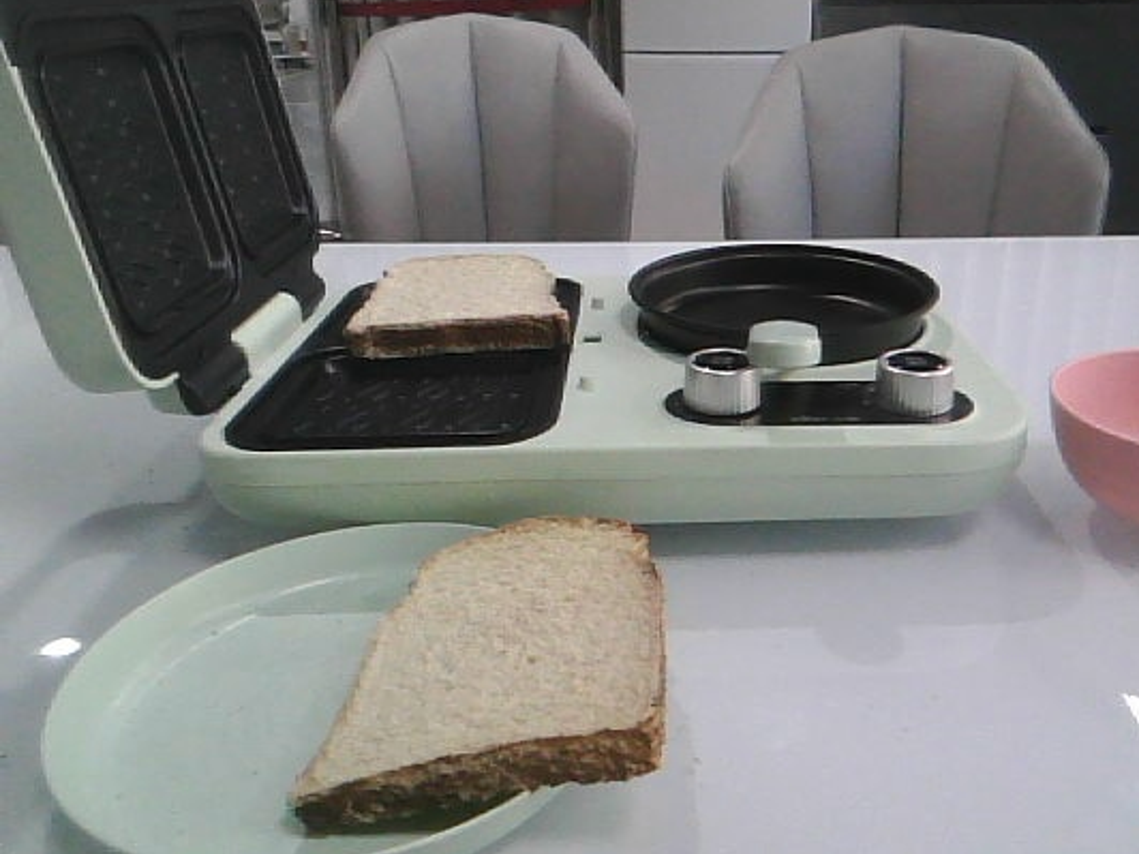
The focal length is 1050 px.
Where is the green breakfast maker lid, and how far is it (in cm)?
(159, 202), 46.4 cm
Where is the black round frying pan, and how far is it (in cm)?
(855, 302), 62.4 cm
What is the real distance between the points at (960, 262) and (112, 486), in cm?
67.5
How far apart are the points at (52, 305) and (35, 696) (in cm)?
14.3
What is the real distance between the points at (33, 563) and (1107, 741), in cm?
44.2
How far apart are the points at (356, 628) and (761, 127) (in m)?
1.10
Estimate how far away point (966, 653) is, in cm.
39.8
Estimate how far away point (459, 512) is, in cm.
43.2
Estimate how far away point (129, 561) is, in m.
0.46
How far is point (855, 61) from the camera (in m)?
1.42
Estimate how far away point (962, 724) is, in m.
0.36
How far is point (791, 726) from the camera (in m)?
0.36
